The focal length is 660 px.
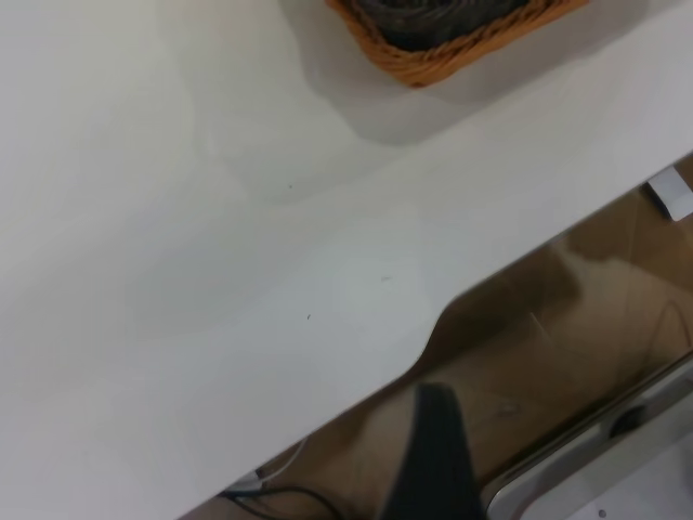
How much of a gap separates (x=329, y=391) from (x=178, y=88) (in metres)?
0.242

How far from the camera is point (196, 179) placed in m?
0.461

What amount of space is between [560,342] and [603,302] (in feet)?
0.376

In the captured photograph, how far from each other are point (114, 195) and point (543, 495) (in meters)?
0.532

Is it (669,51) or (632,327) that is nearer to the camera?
(669,51)

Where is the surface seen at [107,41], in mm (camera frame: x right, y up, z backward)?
(-179, 165, -487)

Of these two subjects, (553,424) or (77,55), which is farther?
(553,424)

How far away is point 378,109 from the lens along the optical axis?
47.2cm

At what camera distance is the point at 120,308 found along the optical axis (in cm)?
43.9

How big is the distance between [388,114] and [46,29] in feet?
0.846

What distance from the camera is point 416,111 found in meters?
0.473

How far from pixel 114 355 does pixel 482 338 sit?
898 mm

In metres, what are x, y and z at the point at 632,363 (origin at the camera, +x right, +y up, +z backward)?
(0.515, -0.177, -1.235)

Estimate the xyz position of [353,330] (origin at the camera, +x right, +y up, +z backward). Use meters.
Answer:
(0.000, -0.041, -0.430)

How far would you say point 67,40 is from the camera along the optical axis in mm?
487

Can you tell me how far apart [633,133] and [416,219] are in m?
0.169

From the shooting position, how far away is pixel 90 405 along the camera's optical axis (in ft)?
1.385

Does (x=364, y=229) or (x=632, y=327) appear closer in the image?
(x=364, y=229)

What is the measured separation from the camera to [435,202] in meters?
0.454

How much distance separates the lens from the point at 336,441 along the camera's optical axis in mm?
1163

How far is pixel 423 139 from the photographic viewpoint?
468mm
